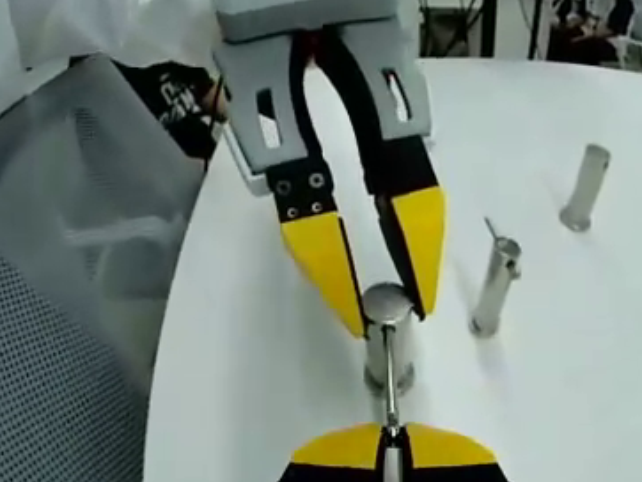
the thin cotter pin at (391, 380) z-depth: 12.8 centimeters
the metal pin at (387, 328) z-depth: 13.0 centimeters
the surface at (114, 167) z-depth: 27.9 centimeters
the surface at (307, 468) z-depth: 7.6 centimeters
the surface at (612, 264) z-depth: 20.3 centimeters
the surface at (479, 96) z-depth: 41.3 centimeters
